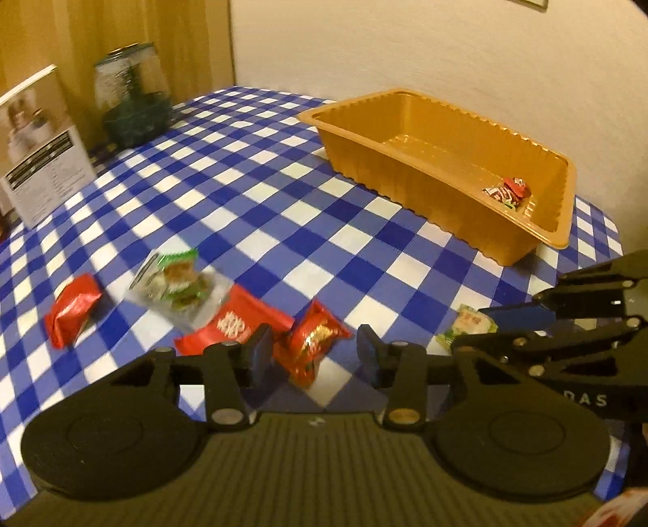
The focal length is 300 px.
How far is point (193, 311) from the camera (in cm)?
17.7
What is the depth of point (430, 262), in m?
0.233
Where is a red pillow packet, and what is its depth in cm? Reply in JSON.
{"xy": [66, 321], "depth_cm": 17.3}
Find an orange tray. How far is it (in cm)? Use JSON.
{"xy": [424, 152], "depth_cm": 36.6}
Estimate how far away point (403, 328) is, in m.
0.192
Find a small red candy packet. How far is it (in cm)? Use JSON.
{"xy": [302, 354], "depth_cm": 16.7}
